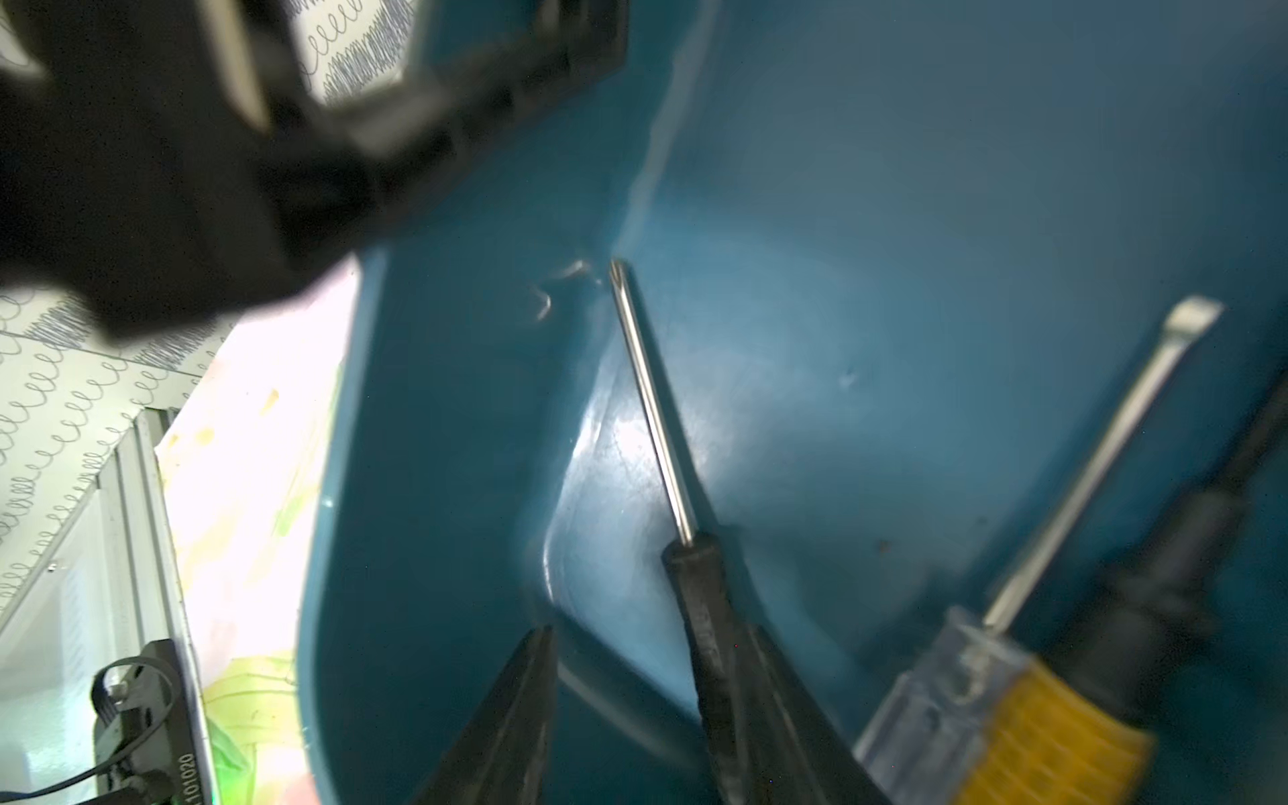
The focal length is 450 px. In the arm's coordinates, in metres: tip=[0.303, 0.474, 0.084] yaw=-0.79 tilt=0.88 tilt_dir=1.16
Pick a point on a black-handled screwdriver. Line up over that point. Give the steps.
Black-handled screwdriver: pixel (700, 612)
Where the gripper would land: (681, 636)
Offset right in the picture ≈ 0.006 m
Offset up in the picture ≈ 0.006 m
Picture right, in the arm's axes = (cos(yaw), sin(yaw)) = (cos(-0.79), sin(-0.79)) = (0.704, -0.710)
Picture up, in the arm's axes = (-sin(yaw), cos(yaw)) = (0.710, 0.704)
Move = offset right × picture right + offset up × picture up = 0.006 × (0.704, -0.710) + 0.006 × (0.710, 0.704) = (0.008, 0.000) m
New position = tip + move = (0.303, 0.474) + (0.008, 0.000) = (0.311, 0.474) m
Length of the move = √(0.008² + 0.000²) = 0.008 m
Lined up already (within 0.02 m)? 0.008 < 0.02, so yes
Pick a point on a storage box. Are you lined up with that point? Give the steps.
Storage box: pixel (977, 175)
Where the gripper would land: (681, 636)
Offset right in the picture ≈ 0.077 m
Offset up in the picture ≈ 0.091 m
Picture right, in the arm's axes = (cos(yaw), sin(yaw)) = (cos(-0.79), sin(-0.79)) = (0.704, -0.710)
Picture up, in the arm's axes = (-sin(yaw), cos(yaw)) = (0.710, 0.704)
Move = offset right × picture right + offset up × picture up = 0.077 × (0.704, -0.710) + 0.091 × (0.710, 0.704) = (0.119, 0.009) m
New position = tip + move = (0.303, 0.474) + (0.119, 0.009) = (0.422, 0.483) m
Length of the move = √(0.119² + 0.009²) = 0.119 m
Lined up (within 0.02 m)? 0.119 ≥ 0.02, so no
